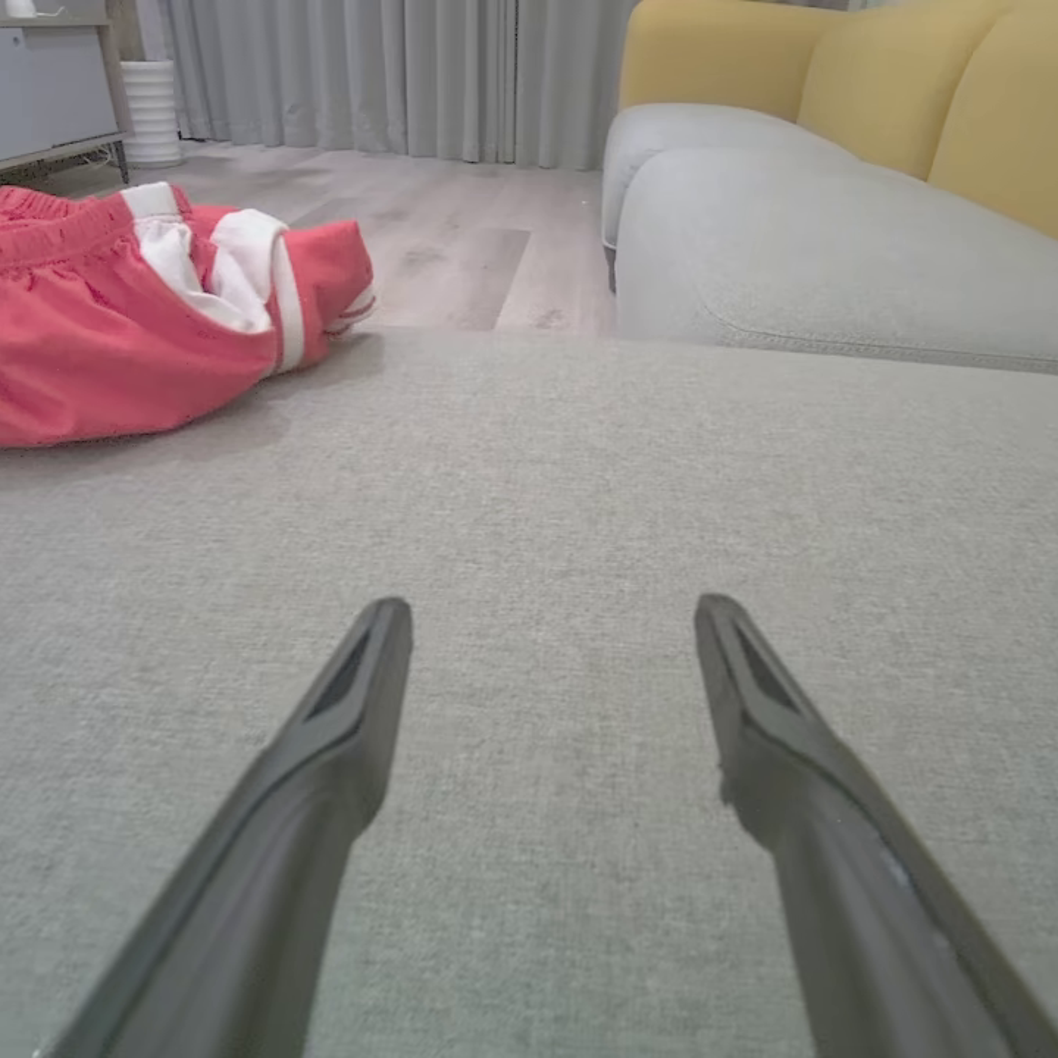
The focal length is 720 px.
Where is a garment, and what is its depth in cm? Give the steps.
Location: (102, 316)
Opposite edges: (96, 197), (103, 438)
Size in the image = √((103 − 96)² + (438 − 197)²) = 241 px
Actual size ≈ 9.6 cm
Depth = focal length × actual size / size in the image = 720 × 9.6 / 241 = 28.7 cm
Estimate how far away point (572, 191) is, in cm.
286.4
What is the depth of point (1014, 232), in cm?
86.8
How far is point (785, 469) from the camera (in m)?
0.292
